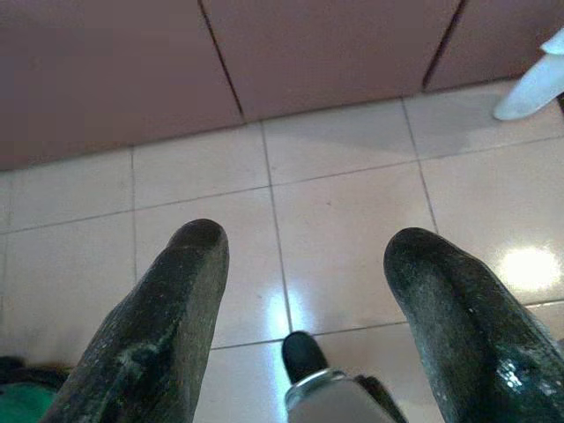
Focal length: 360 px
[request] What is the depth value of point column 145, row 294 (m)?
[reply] 0.065 meters
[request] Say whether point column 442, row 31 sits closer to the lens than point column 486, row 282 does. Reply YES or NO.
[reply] NO
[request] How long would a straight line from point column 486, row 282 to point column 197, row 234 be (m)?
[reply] 0.065 meters
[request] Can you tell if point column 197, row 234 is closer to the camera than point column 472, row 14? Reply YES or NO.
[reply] YES
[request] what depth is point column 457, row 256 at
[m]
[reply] 0.077 meters
